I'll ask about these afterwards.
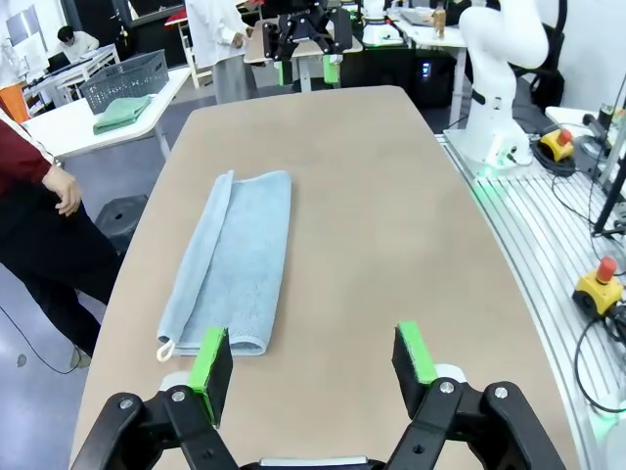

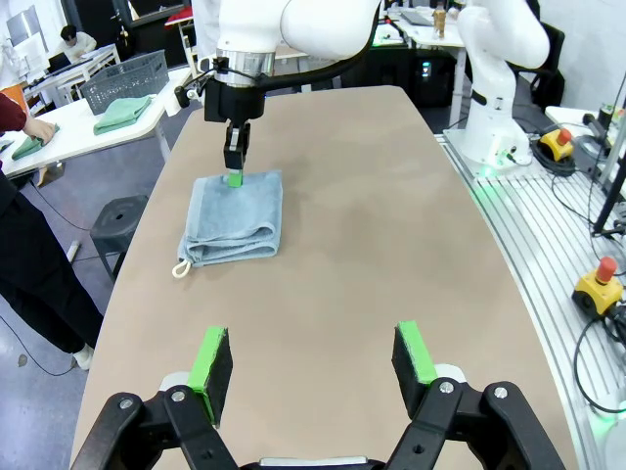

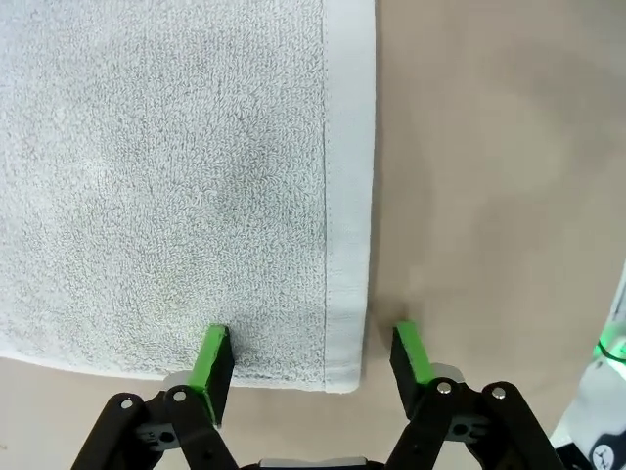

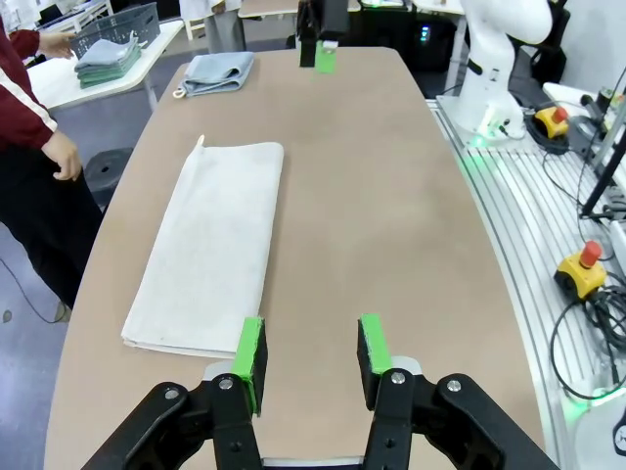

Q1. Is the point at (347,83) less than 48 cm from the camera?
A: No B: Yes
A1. A: No

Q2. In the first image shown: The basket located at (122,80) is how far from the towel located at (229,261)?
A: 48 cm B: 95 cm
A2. B: 95 cm

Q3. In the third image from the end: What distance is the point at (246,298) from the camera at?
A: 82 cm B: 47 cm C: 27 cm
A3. B: 47 cm

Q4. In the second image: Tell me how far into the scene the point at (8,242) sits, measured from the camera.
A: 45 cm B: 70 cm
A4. B: 70 cm

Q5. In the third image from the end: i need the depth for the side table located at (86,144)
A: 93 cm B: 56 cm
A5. A: 93 cm

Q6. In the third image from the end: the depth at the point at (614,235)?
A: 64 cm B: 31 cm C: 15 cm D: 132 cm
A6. A: 64 cm

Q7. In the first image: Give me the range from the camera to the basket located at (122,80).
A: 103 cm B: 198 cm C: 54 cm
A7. A: 103 cm

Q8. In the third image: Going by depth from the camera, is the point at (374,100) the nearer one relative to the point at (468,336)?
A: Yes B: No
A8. A: Yes

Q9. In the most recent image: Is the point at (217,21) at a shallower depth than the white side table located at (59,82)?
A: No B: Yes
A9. A: No

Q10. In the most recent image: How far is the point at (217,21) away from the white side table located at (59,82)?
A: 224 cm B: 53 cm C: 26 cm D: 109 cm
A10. D: 109 cm

